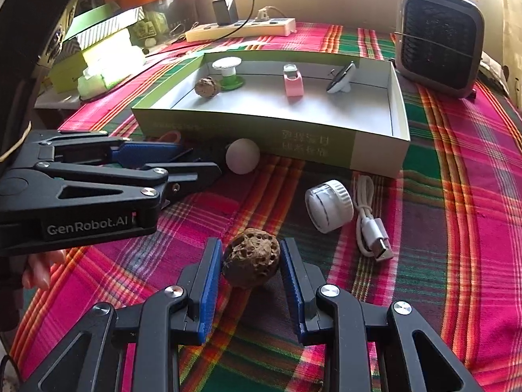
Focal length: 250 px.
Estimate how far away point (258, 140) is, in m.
0.183
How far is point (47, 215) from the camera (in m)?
0.063
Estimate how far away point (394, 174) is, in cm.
15.3
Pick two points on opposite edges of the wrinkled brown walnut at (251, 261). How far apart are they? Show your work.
Actual size ≈ 2.9 cm
Edge pixels: (247, 288), (256, 228)
Apparent size = √((256 − 247)² + (288 − 228)²) = 61 px
